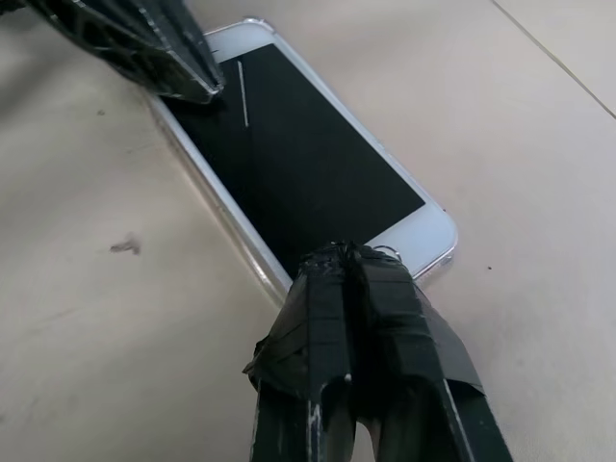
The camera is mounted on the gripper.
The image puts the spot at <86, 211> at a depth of 11.7 cm.
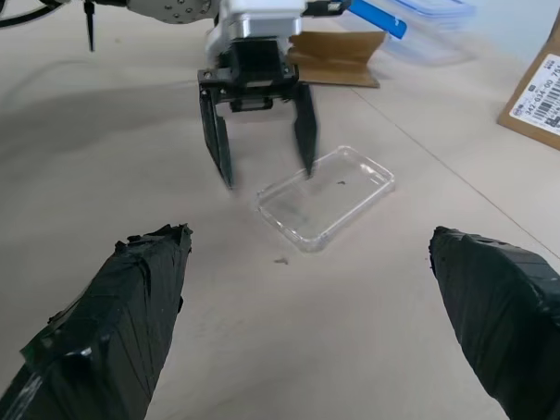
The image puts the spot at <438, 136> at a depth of 39.9 cm.
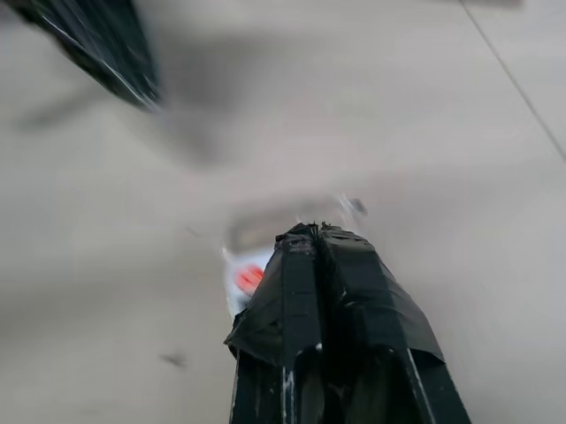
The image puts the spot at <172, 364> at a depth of 12.1 cm.
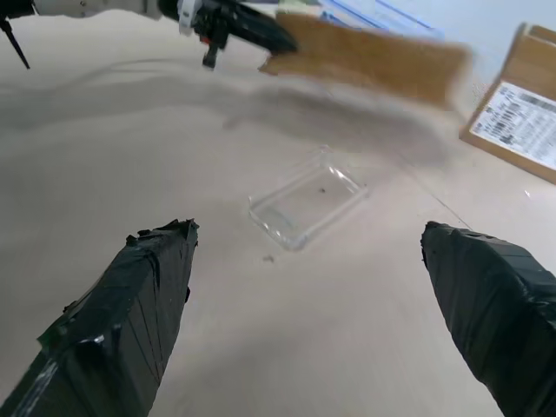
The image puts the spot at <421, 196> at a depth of 35.2 cm.
